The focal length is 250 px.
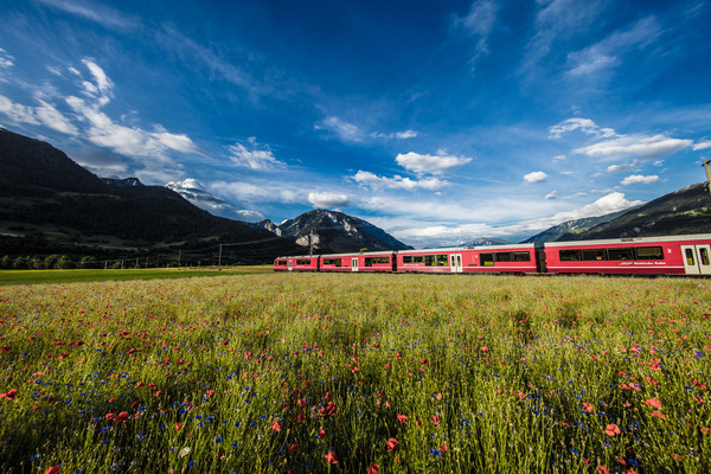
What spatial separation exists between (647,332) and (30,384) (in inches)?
313

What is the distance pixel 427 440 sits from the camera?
1769 mm

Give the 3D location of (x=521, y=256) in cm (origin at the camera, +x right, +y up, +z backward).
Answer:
(1507, -177, -2270)

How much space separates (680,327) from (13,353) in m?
9.71

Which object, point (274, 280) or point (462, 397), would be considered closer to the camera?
point (462, 397)

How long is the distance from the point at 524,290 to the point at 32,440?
463 inches

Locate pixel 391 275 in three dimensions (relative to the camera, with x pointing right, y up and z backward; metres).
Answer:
(3.40, -3.62, -23.56)

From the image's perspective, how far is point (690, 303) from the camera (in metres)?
5.84

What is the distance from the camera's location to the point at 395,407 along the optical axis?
2336 millimetres

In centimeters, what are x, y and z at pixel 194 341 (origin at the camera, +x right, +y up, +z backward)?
(-255, -167, -399)

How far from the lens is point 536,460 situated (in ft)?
5.12

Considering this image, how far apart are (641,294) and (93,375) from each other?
12365 millimetres

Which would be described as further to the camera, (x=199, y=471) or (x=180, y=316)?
(x=180, y=316)

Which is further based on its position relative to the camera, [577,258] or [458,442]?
[577,258]

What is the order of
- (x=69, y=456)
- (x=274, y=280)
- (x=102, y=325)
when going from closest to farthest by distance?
(x=69, y=456) < (x=102, y=325) < (x=274, y=280)

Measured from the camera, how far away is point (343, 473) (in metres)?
1.70

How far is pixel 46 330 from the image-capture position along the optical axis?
4.29 metres

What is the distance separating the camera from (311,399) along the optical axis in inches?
95.9

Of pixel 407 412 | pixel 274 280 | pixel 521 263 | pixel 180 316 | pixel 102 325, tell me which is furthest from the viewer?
pixel 521 263

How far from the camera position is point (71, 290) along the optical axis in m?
10.3

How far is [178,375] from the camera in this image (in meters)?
2.67

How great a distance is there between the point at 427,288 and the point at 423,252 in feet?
61.7

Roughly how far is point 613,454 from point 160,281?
22.1 meters
